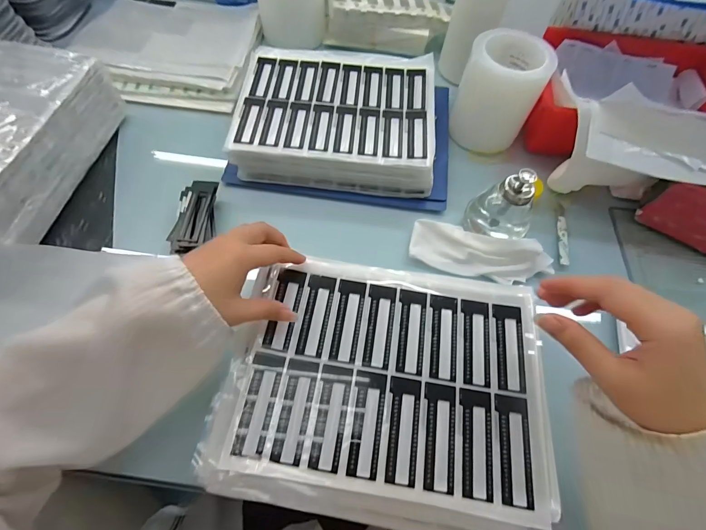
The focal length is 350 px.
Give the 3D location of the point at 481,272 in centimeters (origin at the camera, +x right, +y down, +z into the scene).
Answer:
(15.9, 0.9, 43.7)

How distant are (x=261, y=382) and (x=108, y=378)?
11.7 cm

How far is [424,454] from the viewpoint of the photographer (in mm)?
302

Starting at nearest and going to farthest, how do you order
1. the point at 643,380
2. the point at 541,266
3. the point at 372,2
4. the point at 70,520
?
the point at 643,380 → the point at 541,266 → the point at 70,520 → the point at 372,2

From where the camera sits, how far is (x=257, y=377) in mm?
322

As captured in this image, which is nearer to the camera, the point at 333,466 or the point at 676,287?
the point at 333,466

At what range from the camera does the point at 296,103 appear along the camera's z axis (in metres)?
0.492

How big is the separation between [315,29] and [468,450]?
2.210 feet

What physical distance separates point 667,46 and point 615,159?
0.356 meters

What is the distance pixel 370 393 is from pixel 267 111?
0.388 meters

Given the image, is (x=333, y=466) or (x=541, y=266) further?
(x=541, y=266)

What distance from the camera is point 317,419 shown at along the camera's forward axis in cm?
31.1

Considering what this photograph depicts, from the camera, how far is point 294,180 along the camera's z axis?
49.3cm

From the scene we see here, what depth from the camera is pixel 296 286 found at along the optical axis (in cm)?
36.9

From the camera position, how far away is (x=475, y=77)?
18.69 inches

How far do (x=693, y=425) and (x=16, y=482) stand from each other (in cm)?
45.1

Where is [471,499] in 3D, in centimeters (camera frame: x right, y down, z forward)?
(9.7, 19.2, 28.8)

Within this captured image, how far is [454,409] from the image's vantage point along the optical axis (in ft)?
1.050

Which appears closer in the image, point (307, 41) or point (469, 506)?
point (469, 506)

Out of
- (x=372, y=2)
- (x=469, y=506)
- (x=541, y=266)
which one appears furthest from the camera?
(x=372, y=2)

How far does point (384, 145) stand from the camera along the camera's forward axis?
0.466 m

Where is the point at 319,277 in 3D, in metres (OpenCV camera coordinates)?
(-0.036, 0.013, 0.375)

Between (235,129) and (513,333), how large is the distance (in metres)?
0.416
